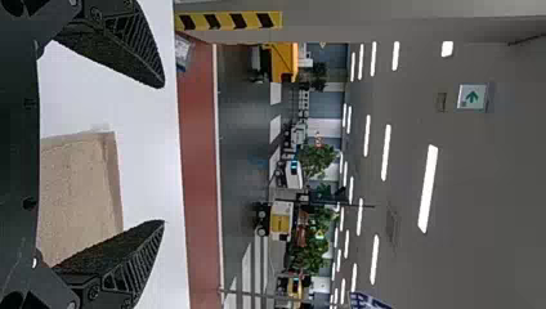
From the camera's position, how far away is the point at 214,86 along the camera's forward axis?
3.01 m

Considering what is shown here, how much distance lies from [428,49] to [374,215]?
4.40m

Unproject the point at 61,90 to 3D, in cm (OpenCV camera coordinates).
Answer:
(-21.3, -6.3, 27.8)

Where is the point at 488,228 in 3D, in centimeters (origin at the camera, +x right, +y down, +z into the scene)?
(201.2, 70.3, 257.6)

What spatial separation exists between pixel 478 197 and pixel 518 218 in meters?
0.55

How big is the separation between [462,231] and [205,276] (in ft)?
9.28

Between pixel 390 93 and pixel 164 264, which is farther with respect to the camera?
pixel 390 93

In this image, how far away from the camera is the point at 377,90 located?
7.49 meters

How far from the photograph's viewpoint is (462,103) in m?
2.67

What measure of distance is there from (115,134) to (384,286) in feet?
22.20

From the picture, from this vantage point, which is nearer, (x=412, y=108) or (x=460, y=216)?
(x=460, y=216)

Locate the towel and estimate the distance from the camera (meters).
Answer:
[81, 193], 0.298 meters

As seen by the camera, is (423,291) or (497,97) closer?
(497,97)

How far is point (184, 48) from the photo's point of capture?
1937mm

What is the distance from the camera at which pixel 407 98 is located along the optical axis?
200.30 inches

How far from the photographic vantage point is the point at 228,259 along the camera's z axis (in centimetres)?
382.3

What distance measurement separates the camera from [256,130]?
530.8 cm

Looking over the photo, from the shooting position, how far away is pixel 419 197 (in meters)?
4.30
